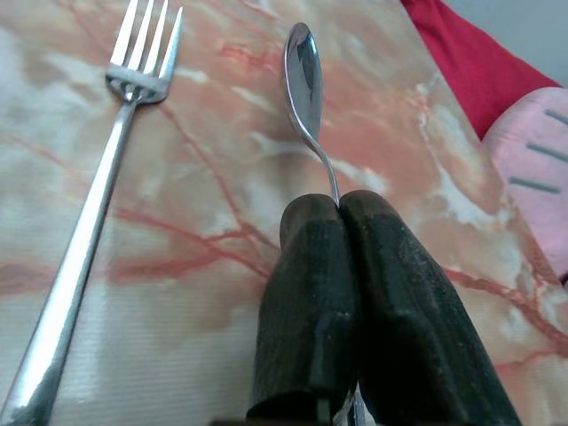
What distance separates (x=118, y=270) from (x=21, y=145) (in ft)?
0.165

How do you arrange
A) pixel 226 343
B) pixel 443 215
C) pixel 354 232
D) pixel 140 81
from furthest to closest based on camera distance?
pixel 443 215 → pixel 140 81 → pixel 226 343 → pixel 354 232

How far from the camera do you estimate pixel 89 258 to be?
0.101m

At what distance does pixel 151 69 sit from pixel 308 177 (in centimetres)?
8.1

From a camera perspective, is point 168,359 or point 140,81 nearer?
point 168,359

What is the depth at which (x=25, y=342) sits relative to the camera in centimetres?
8.7

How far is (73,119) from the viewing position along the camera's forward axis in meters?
0.123

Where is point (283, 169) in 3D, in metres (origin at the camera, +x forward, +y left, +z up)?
(0.160, 0.000, 0.017)

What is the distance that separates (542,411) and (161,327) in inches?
6.63

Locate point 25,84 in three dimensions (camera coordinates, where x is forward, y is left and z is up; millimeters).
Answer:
(123, 88, 42)

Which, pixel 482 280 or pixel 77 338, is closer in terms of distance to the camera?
pixel 77 338

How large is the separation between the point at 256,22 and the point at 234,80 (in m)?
0.070

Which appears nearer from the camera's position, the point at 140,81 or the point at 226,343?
the point at 226,343

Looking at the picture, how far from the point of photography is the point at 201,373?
0.327ft

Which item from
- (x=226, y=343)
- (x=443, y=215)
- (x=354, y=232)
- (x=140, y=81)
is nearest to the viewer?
(x=354, y=232)

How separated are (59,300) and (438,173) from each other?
0.707 ft

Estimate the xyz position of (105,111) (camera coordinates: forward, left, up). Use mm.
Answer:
(131, 65, 35)

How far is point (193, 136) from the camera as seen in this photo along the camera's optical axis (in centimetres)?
14.5

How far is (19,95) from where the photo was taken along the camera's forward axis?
0.120 meters

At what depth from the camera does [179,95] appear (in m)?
0.153

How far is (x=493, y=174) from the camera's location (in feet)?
0.898

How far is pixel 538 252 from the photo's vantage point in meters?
0.235

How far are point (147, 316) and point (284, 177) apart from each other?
8.1cm
